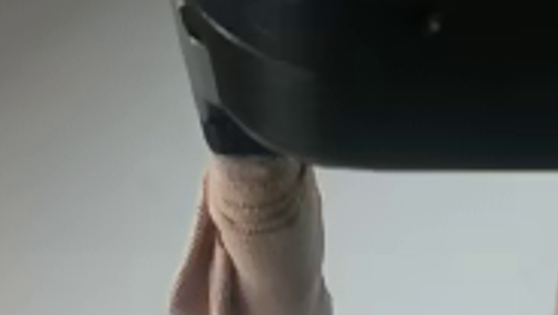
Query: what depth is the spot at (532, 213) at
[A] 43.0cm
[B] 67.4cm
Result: A
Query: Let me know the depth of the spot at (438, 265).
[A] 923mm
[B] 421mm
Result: B
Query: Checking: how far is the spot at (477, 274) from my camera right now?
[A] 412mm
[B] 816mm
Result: A
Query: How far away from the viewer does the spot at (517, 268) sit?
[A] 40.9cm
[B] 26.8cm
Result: A
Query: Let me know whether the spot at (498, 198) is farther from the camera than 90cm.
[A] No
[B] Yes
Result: A
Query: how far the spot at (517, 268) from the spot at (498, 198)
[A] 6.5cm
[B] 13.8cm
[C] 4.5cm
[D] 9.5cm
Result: C
